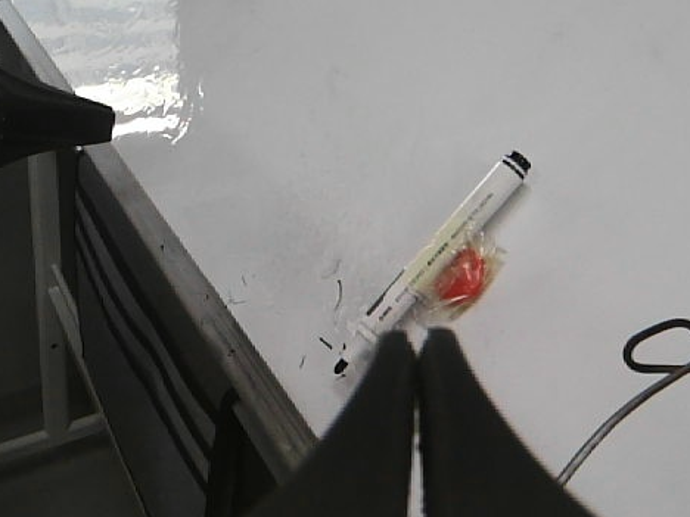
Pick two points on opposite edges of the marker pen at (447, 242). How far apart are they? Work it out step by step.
Actual span ≈ 14.2 cm
Opposite edges: (335, 371), (524, 156)
Apparent span = √((524 - 335)² + (371 - 156)²) = 286 px
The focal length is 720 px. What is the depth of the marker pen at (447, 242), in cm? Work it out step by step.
Distance = focal length × actual span / apparent span = 720 × 14.2 / 286 = 35.7 cm
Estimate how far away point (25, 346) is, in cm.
111.0
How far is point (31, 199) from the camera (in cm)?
97.6
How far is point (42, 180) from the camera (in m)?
0.944
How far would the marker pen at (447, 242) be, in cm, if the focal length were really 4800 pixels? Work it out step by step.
Distance = focal length × actual span / apparent span = 4800 × 14.2 / 286 = 238.3 cm
